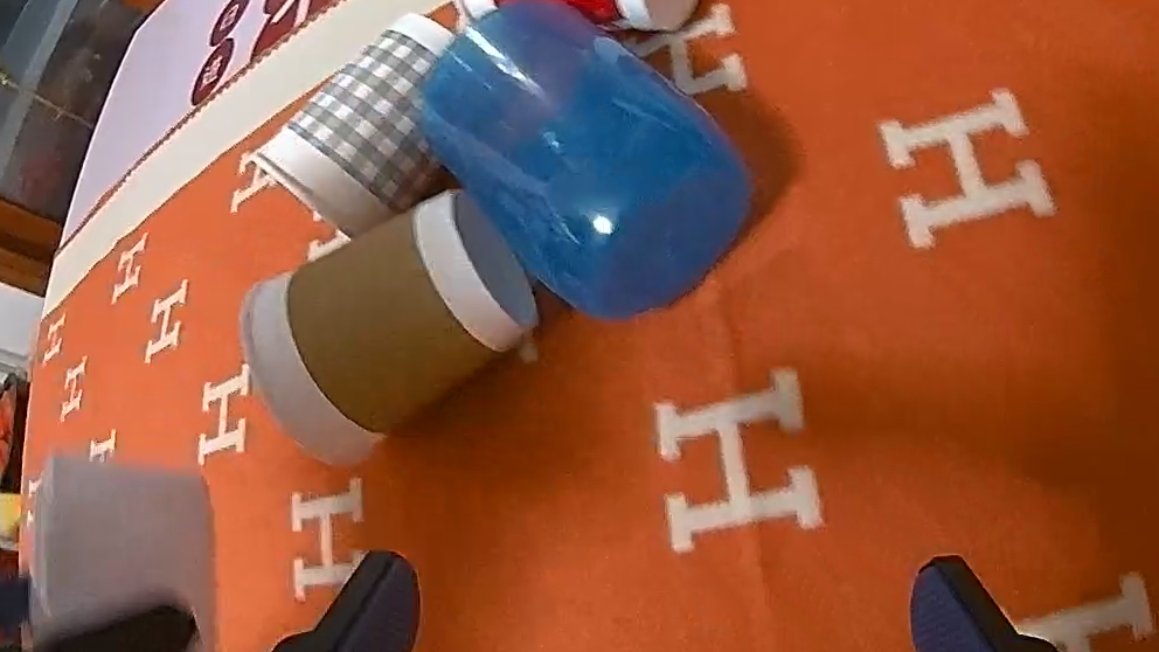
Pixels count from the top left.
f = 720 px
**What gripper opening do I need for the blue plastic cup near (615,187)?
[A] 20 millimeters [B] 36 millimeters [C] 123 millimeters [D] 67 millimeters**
D

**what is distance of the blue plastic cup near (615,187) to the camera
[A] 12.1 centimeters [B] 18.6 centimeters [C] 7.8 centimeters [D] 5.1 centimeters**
B

